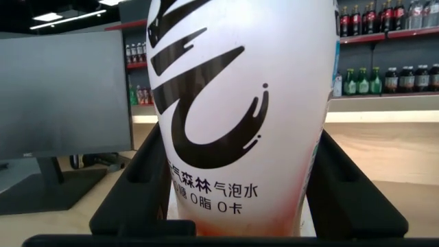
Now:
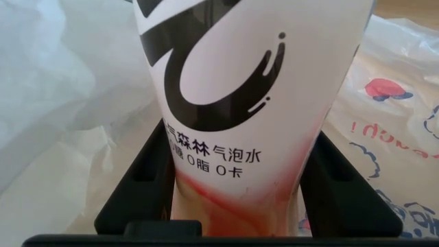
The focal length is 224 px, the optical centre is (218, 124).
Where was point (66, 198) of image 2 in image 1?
out of view
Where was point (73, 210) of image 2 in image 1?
out of view
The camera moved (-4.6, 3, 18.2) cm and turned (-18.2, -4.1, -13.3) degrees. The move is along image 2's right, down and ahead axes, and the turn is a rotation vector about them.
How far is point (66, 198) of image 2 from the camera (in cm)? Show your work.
Same point in image 1: out of view, so can't triangulate
Estimated depth ≈ 17.5 cm
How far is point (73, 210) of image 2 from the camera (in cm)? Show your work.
Same point in image 1: out of view, so can't triangulate
Estimated depth ≈ 17.0 cm
